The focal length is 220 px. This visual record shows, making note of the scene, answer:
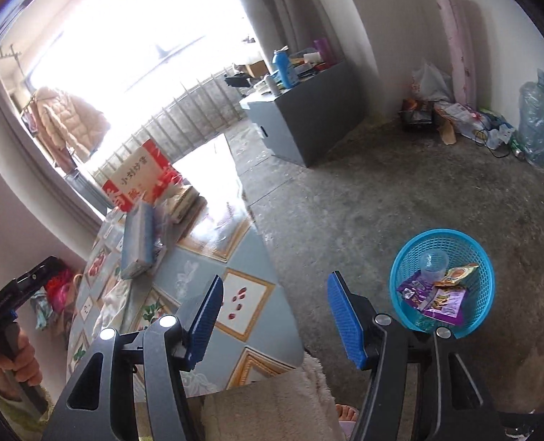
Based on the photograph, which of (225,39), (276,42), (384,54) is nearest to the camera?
(384,54)

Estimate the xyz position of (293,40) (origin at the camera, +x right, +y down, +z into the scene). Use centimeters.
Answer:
(12.6, -111.1, 101.1)

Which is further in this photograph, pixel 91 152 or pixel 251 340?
pixel 91 152

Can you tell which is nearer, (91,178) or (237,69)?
(237,69)

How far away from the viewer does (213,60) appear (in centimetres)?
175.2

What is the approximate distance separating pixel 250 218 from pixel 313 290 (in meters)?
0.49

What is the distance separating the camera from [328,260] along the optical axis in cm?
74.7

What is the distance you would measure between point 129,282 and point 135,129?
90.12 inches

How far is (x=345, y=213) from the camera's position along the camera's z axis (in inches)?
32.92

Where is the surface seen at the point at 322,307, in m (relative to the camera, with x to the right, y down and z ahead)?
(0.159, 0.277, 0.649)

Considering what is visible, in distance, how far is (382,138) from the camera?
101.3cm

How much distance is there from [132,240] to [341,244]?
0.66 m

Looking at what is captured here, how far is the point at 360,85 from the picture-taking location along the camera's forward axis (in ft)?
3.54

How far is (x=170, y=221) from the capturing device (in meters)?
0.36

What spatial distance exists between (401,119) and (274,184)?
791mm

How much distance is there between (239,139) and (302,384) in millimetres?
1911

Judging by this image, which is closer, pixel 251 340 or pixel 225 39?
pixel 251 340

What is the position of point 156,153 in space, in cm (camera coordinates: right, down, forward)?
(-28.0, -16.4, 46.4)

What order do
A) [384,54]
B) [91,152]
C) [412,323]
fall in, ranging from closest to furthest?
[412,323], [384,54], [91,152]

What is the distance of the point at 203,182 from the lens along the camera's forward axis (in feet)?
1.43

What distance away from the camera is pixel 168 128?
6.735 feet

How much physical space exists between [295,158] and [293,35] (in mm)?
816

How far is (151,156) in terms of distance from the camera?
0.45m
